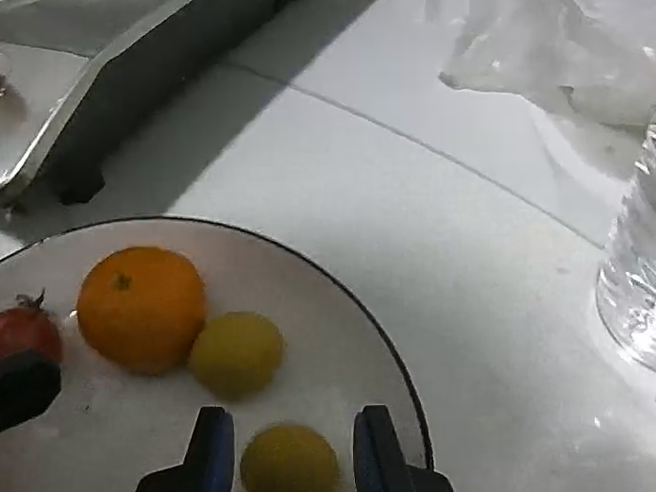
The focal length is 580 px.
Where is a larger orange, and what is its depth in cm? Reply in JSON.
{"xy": [140, 306], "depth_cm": 16.1}
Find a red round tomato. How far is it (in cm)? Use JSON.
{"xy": [19, 328], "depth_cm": 16.8}
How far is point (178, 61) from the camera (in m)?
0.255
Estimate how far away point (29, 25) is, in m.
0.210
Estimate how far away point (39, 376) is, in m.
0.125
